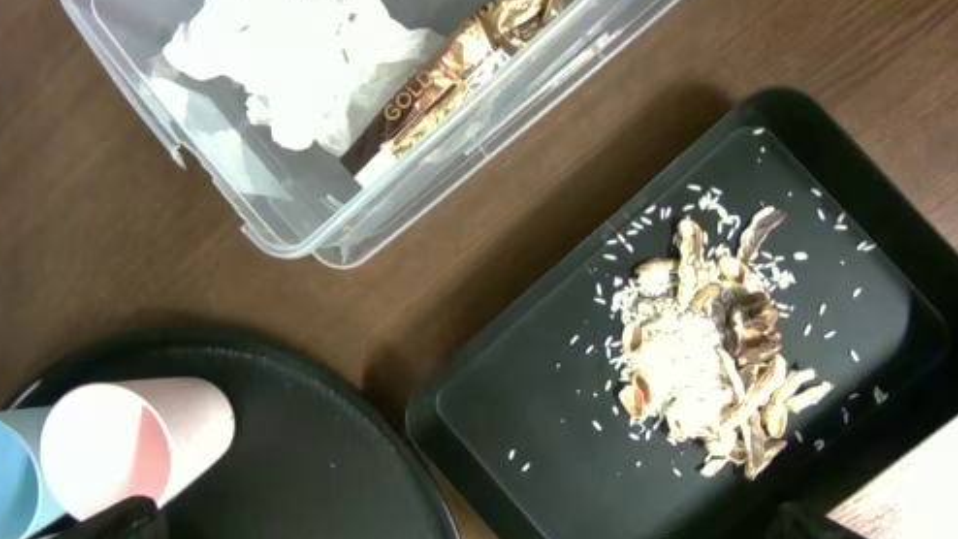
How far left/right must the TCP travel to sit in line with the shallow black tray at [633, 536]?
Right by 3.9in
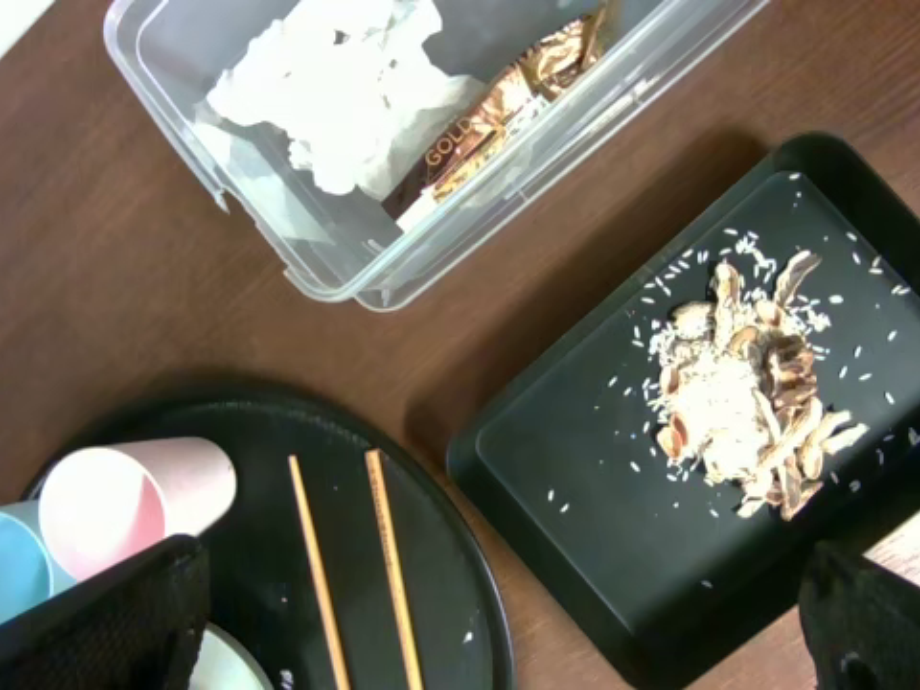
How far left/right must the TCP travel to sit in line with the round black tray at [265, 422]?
Left by 6.0in
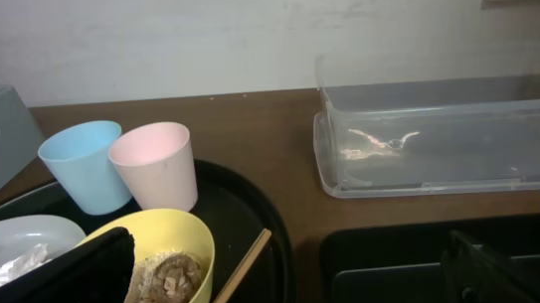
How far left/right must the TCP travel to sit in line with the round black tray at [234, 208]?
Left by 2.2in
